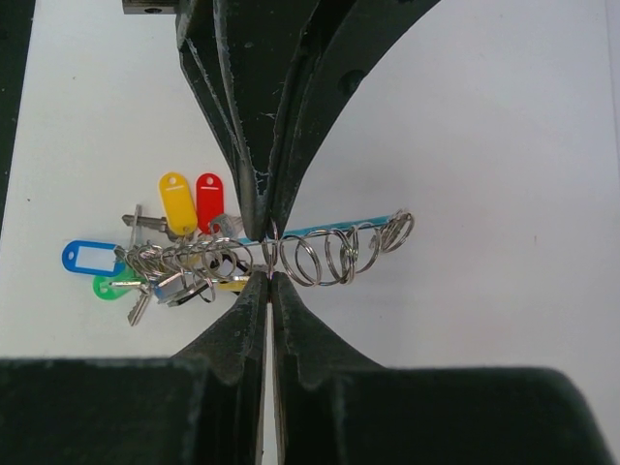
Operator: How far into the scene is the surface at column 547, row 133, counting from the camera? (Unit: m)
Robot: About 0.536 m from the camera.
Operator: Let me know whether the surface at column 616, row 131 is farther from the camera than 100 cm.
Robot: no
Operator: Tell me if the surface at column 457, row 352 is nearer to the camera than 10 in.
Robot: no
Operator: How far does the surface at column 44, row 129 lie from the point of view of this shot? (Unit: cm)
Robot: It's roughly 27.7 cm from the lens.
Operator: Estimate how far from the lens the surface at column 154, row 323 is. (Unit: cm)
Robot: That's 29.5 cm.
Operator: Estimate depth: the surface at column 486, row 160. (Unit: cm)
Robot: About 48.1 cm from the camera.
